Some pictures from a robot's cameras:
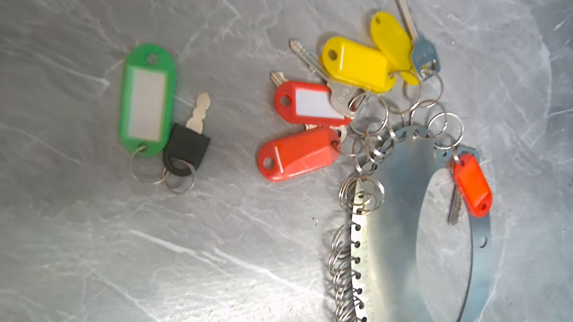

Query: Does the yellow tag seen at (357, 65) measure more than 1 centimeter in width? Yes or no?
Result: Yes.
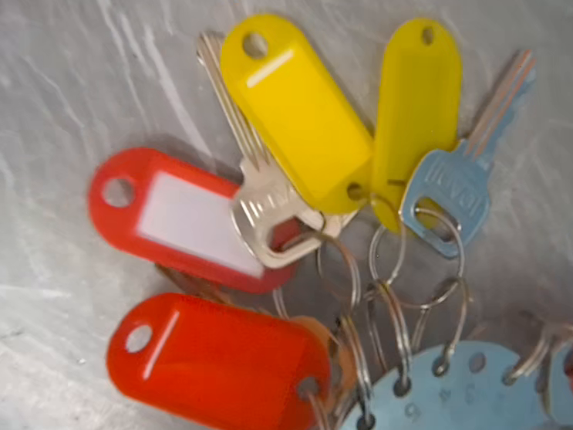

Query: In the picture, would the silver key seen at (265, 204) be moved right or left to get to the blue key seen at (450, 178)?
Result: Right.
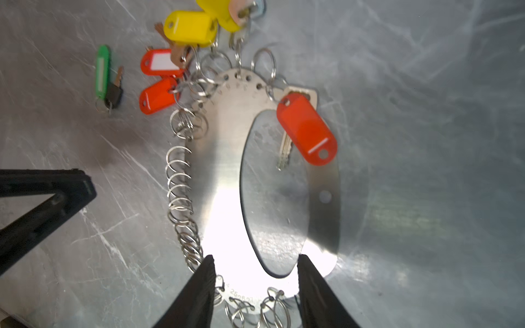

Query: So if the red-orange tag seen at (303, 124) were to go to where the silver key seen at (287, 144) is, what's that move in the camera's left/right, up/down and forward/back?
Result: Left by 0.9 centimeters; down by 1.1 centimeters; forward by 1.0 centimeters.
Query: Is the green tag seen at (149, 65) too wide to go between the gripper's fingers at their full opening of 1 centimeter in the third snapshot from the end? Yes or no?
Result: Yes.
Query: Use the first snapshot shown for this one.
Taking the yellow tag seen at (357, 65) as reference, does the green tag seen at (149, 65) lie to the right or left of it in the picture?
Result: Left.
